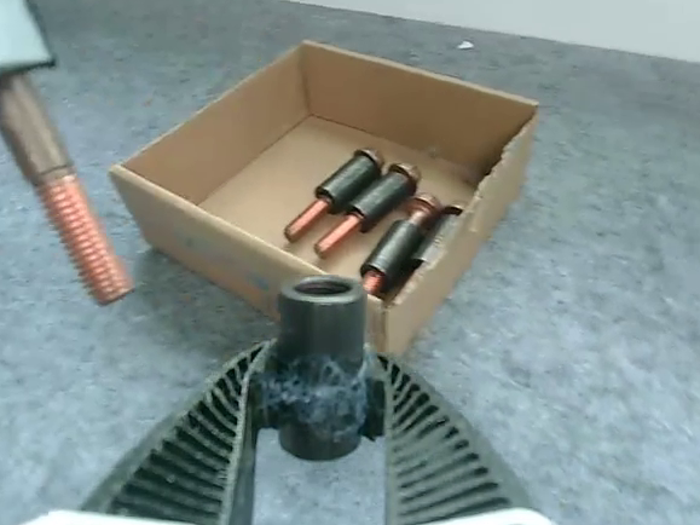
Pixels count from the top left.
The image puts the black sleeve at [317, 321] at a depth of 10.1 cm.
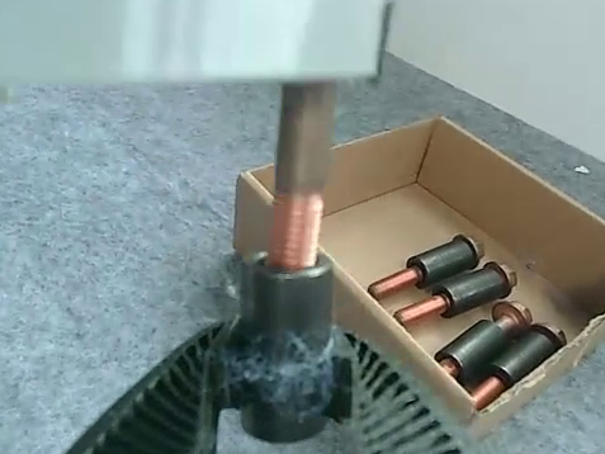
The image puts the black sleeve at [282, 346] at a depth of 10.2 cm.
